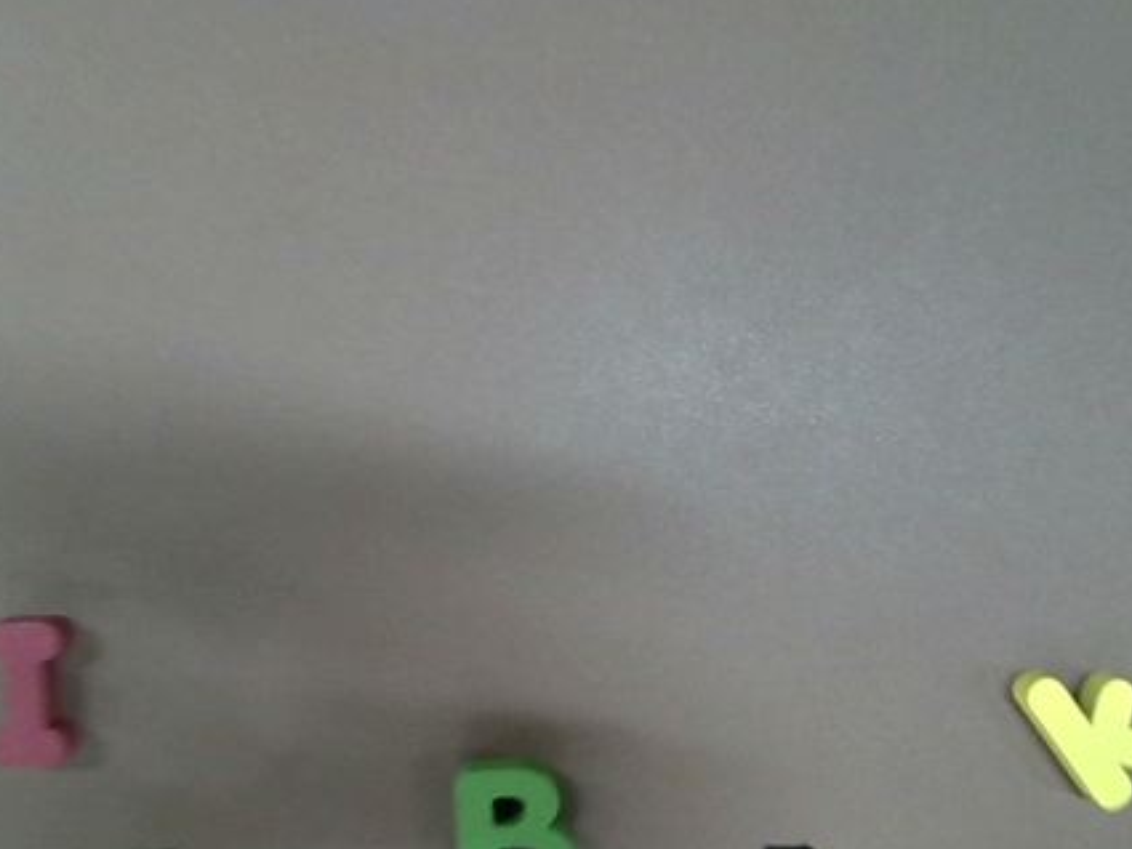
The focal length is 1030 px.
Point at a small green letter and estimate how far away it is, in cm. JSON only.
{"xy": [515, 847], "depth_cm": 22.3}
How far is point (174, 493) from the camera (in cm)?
22.5
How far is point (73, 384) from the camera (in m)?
0.224
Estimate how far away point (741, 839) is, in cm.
22.9
